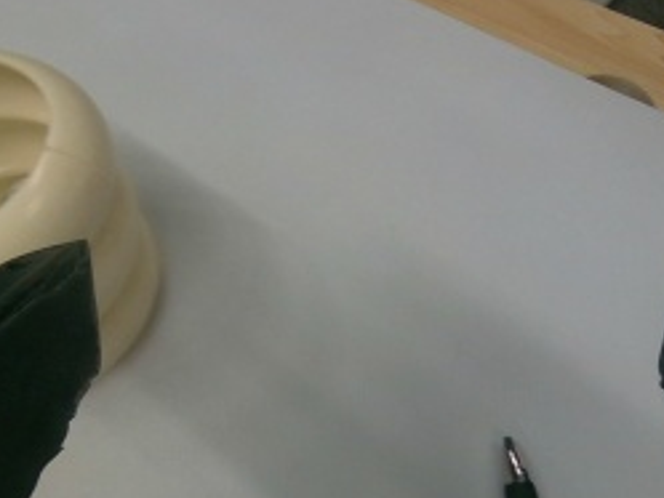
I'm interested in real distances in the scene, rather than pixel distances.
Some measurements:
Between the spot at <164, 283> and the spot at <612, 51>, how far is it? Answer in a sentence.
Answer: Measured in 3D, the distance from the spot at <612, 51> to the spot at <164, 283> is 12 in.
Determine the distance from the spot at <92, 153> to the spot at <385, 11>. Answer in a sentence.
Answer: The real-world distance between the spot at <92, 153> and the spot at <385, 11> is approximately 9 in.
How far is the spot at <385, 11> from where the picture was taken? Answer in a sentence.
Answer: The camera sees the spot at <385, 11> at a depth of 14 in.
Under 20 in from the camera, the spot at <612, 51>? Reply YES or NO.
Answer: YES
